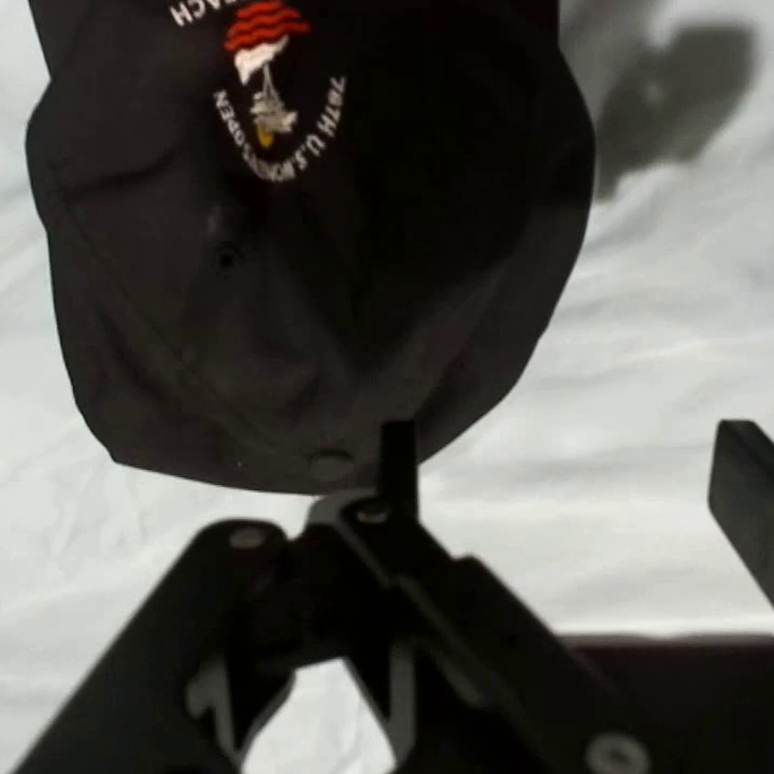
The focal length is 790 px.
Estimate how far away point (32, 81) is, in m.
0.277
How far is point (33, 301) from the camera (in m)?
0.331
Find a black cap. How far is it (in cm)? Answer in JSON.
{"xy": [310, 159], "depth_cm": 21.2}
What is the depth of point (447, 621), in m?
0.091
